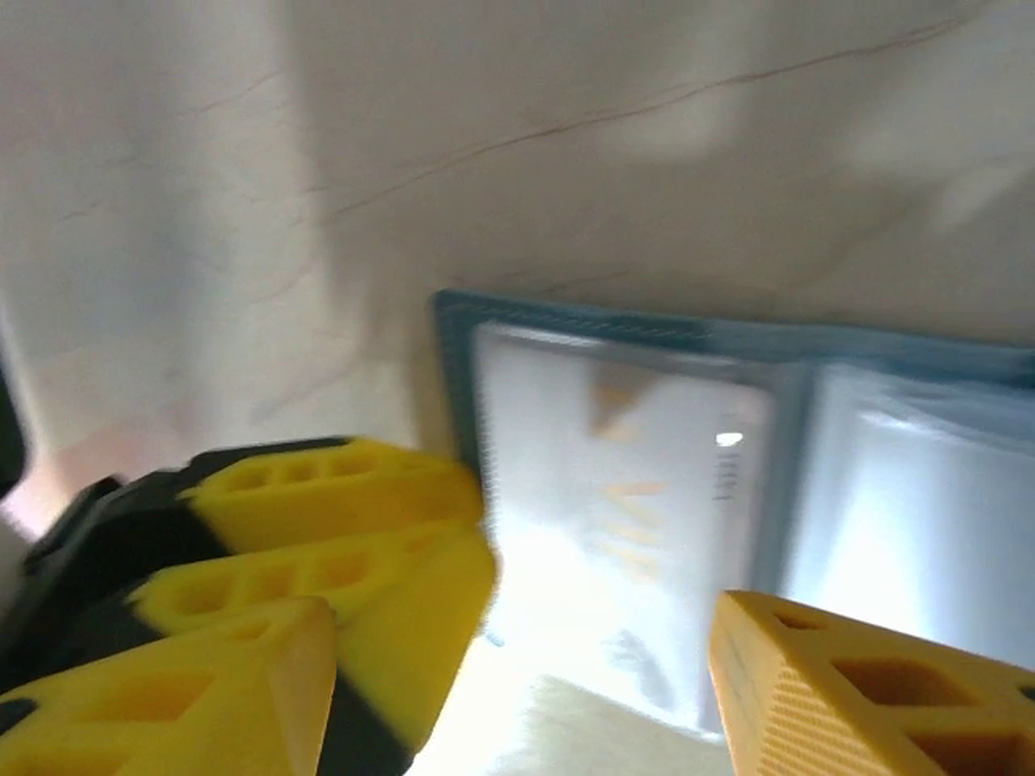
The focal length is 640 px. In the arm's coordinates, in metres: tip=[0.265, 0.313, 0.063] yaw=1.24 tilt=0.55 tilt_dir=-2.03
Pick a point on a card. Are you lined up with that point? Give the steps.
Card: pixel (641, 485)
Spot straight below the gripper: (623, 503)
Gap right in the image ~ 0.003 m
Gap up in the image ~ 0.005 m
Image right, in the arm's axes = (cos(yaw), sin(yaw)) = (cos(1.24), sin(1.24)) = (0.325, 0.946)
Image up, in the arm's axes = (-sin(yaw), cos(yaw)) = (-0.946, 0.325)
Move = gap right * image right + gap up * image up = 0.003 * (0.325, 0.946) + 0.005 * (-0.946, 0.325) = (-0.004, 0.004) m
Target = tip + move = (0.265, 0.313) + (-0.004, 0.004) = (0.261, 0.317) m
Distance to move = sqrt((-0.004)**2 + 0.004**2) = 0.006 m
Lined up (within 0.02 m)? 0.006 < 0.02, so yes
